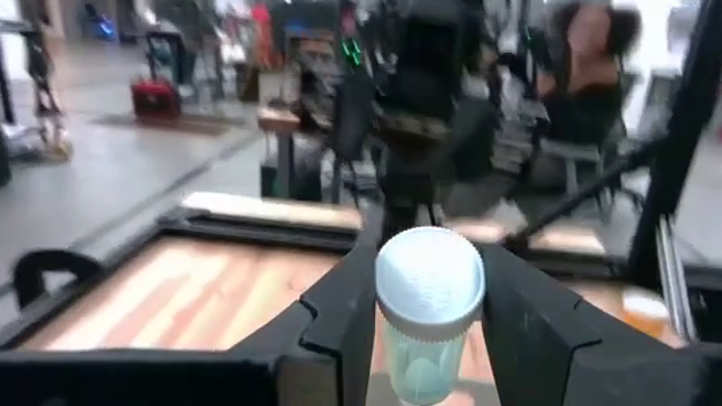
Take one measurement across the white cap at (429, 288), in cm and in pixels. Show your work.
Real size ≈ 2.5 cm
Opposite edges: (429, 227), (429, 340)
Size in pixels = 340 - 227 = 113 px
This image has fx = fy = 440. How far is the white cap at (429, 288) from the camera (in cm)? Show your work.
Depth = focal length · real size / size in pixels = 440 · 2.5 / 113 = 9.7 cm
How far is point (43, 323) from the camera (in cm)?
46.7
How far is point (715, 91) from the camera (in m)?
0.564
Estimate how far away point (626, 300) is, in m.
0.500
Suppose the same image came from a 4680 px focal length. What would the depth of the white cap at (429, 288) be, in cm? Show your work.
Depth = focal length · real size / size in pixels = 4680 · 2.5 / 113 = 103.5 cm
